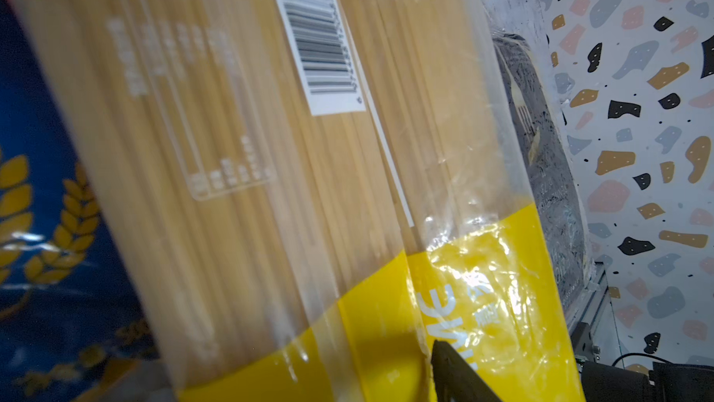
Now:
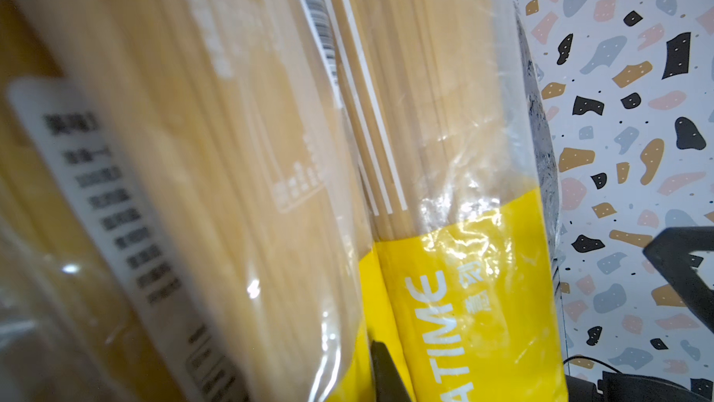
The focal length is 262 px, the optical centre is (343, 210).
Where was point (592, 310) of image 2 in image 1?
[647, 315]
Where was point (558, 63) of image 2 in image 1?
[589, 70]
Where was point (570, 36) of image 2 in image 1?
[599, 45]
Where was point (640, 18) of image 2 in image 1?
[671, 23]
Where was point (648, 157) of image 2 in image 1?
[694, 155]
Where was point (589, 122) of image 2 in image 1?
[626, 124]
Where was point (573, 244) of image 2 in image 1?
[620, 247]
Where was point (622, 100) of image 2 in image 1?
[660, 101]
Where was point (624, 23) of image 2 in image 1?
[654, 29]
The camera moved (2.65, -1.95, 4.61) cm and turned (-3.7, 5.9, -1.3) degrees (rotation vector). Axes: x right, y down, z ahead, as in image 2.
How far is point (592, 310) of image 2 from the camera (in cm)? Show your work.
Match in image 1: (647, 315)
Lens distortion: small, but non-square pixels can throw off triangulation
Depth ≈ 49.8 cm
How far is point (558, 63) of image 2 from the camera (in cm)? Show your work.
Match in image 1: (589, 70)
Lens distortion: small, but non-square pixels can throw off triangulation
Depth ≈ 46.3 cm
